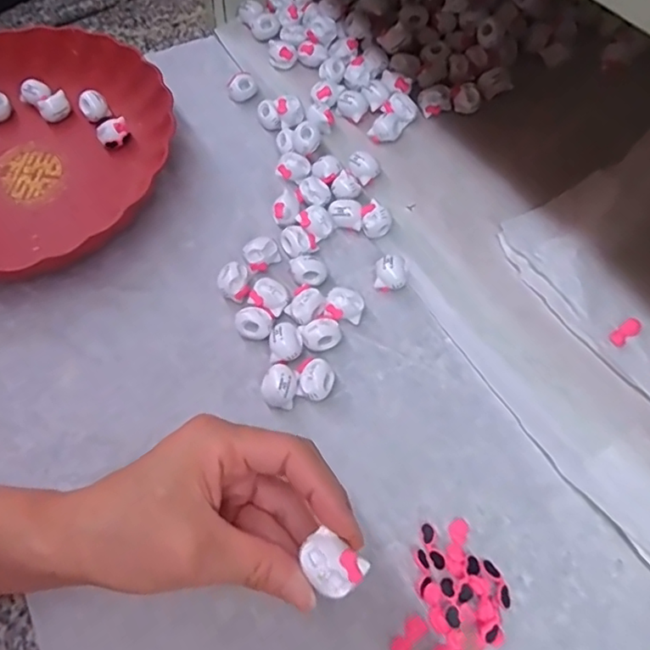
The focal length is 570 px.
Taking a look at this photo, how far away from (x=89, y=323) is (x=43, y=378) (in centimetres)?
4.6

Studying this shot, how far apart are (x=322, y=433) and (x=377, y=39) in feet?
1.077

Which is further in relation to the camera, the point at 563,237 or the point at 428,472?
the point at 563,237

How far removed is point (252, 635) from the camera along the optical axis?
0.319 metres

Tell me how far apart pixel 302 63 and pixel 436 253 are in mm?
211

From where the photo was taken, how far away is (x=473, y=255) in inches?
16.04

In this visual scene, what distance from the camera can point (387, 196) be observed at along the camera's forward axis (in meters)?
0.422

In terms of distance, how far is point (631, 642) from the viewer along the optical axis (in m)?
0.331

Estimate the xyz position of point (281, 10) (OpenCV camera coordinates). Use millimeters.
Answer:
(-39, -286, 484)

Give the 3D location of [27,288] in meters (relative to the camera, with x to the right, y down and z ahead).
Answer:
(-0.215, -0.027, 0.388)

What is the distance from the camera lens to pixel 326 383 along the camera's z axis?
0.362 metres

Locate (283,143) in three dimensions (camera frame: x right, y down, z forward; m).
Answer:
(-0.033, -0.147, 0.441)

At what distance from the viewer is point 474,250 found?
1.339 feet

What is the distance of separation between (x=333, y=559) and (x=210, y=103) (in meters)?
0.387

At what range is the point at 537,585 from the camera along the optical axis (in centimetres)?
34.1

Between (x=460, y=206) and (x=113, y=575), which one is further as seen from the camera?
(x=460, y=206)

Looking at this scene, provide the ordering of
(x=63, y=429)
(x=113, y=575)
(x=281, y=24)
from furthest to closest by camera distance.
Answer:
(x=281, y=24) > (x=63, y=429) > (x=113, y=575)

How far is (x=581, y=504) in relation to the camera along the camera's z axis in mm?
359

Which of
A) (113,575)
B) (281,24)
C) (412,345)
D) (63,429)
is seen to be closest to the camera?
(113,575)

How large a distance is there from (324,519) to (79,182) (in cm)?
33.7

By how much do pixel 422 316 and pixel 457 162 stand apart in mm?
128

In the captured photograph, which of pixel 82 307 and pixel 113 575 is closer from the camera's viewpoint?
pixel 113 575

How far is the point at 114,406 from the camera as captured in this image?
1.175 feet
